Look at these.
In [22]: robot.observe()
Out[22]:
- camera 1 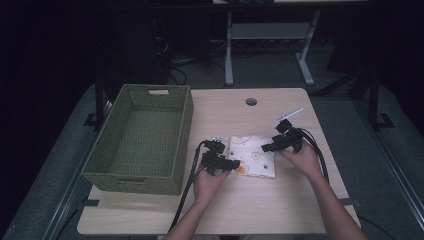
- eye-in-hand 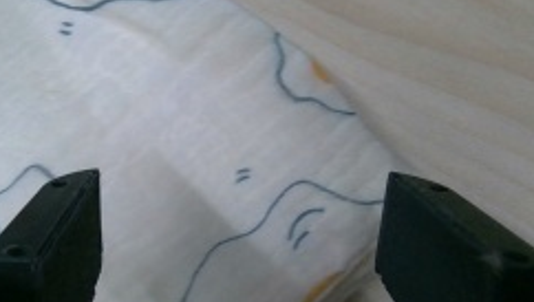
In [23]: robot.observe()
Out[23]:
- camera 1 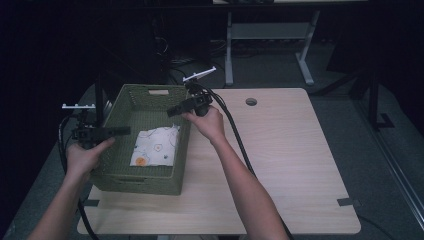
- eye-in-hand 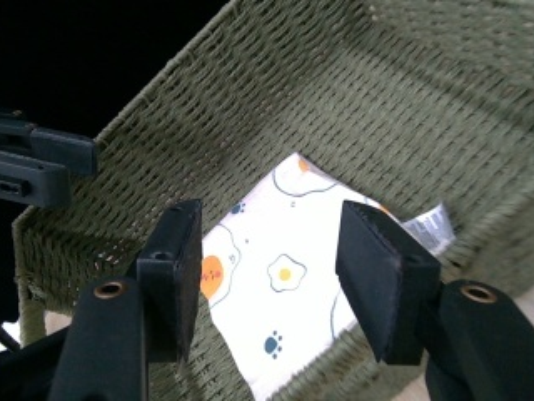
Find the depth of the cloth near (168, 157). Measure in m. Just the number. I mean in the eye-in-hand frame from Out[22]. 0.122
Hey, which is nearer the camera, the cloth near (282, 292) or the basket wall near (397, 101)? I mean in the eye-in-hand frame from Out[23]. cloth
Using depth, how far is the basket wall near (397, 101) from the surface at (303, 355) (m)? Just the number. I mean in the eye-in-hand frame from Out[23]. 0.219
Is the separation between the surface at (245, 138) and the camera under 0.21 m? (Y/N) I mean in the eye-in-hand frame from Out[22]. Y
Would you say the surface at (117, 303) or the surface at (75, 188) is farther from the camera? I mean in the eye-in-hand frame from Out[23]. surface at (75, 188)
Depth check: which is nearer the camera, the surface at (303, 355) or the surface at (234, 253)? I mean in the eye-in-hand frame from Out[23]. surface at (303, 355)
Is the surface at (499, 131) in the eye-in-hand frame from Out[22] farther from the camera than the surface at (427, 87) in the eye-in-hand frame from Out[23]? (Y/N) N
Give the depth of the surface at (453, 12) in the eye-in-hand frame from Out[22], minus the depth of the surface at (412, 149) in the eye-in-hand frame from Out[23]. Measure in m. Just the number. -0.134
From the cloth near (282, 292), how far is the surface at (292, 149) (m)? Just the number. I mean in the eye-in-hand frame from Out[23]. 0.141
